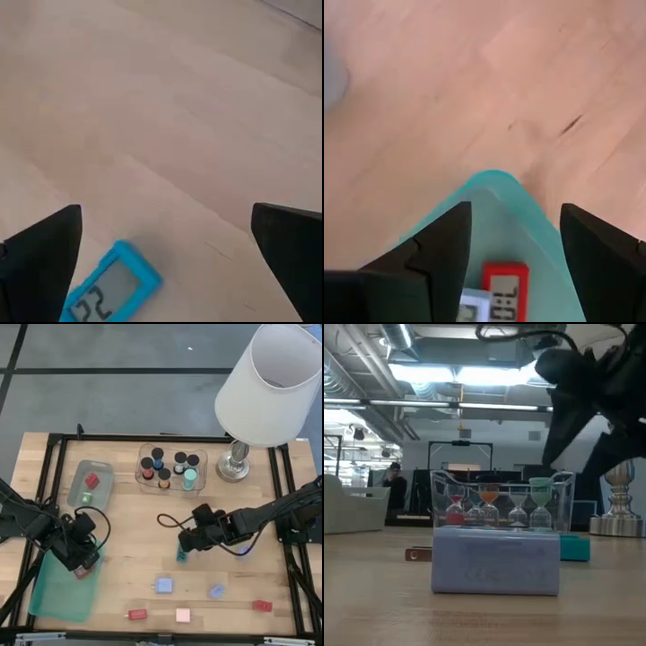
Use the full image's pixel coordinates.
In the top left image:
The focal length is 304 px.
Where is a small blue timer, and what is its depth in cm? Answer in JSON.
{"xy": [107, 298], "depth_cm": 18.0}
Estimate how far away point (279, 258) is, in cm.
9.1
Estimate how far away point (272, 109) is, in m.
0.188
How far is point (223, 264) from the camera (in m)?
0.178
